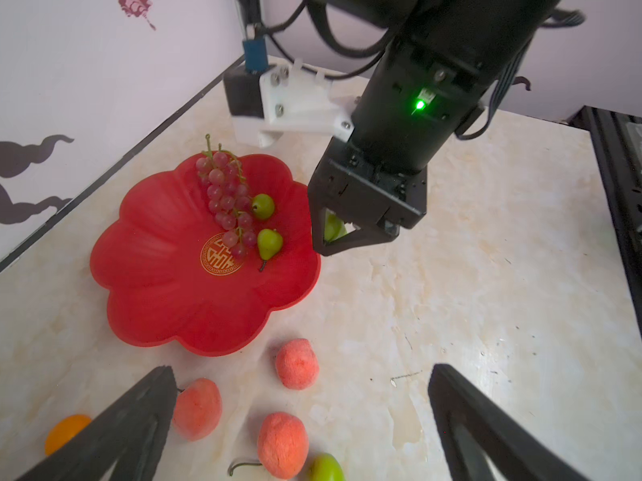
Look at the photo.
Operator: What's the range from the camera to the fruit bowl at (x=160, y=292)?
1) 10.2cm
2) 17.2cm
3) 6.0cm
4) 29.1cm
Robot: 4
Operator: Which is more close to camera, the spot at pixel (x=463, y=325) or the spot at pixel (x=502, y=53)?
1) the spot at pixel (x=463, y=325)
2) the spot at pixel (x=502, y=53)
Robot: 2
Operator: Taking the spot at pixel (x=52, y=309) as the closer one, how much farther is the spot at pixel (x=612, y=186)?
1) 15.6cm
2) 29.3cm
3) 4.4cm
4) 8.3cm
Robot: 1
Operator: How far does the camera sit from the spot at pixel (x=391, y=113)?
1) 25.1cm
2) 8.4cm
3) 43.2cm
4) 14.5cm
Robot: 4
Operator: The spot at pixel (x=612, y=186) to the spot at pixel (x=502, y=53), how far?
1) 48.3cm
2) 27.7cm
Robot: 1
